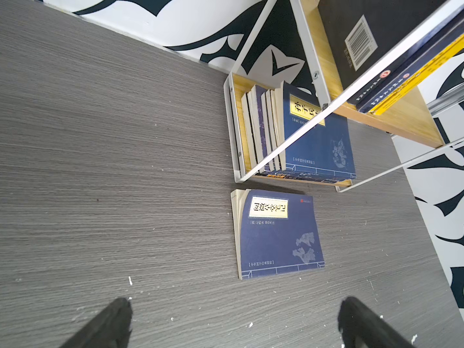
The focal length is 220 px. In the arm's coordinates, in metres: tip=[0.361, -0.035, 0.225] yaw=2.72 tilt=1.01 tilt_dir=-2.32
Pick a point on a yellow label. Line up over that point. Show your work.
Yellow label: pixel (266, 207)
Where the gripper would land: (151, 306)
Error right in the image ≈ 0.161 m
Error up in the image ≈ 0.138 m
Image right, in the arm's axes = (cos(yaw), sin(yaw)) = (cos(2.72), sin(2.72)) = (-0.912, 0.409)
Image up, in the arm's axes = (-sin(yaw), cos(yaw)) = (-0.409, -0.912)
Move = error right × image right + error up × image up = 0.161 × (-0.912, 0.409) + 0.138 × (-0.409, -0.912) = (-0.203, -0.060) m
Goal = tip + move = (0.361, -0.035) + (-0.203, -0.060) = (0.158, -0.095) m
Distance to move = √((-0.203)² + (-0.060)²) = 0.212 m
Lined up already (within 0.02 m)? 0.212 ≥ 0.02, so no
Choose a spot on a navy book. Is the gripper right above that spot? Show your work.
Navy book: pixel (276, 236)
Where the gripper would land: (151, 306)
Error right in the image ≈ 0.189 m
Error up in the image ≈ 0.098 m
Image right, in the arm's axes = (cos(yaw), sin(yaw)) = (cos(2.72), sin(2.72)) = (-0.912, 0.409)
Image up, in the arm's axes = (-sin(yaw), cos(yaw)) = (-0.409, -0.912)
Move = error right × image right + error up × image up = 0.189 × (-0.912, 0.409) + 0.098 × (-0.409, -0.912) = (-0.212, -0.012) m
Goal = tip + move = (0.361, -0.035) + (-0.212, -0.012) = (0.149, -0.047) m
Distance to move = √((-0.212)² + (-0.012)²) = 0.212 m
Lined up (within 0.02 m)? 0.212 ≥ 0.02, so no
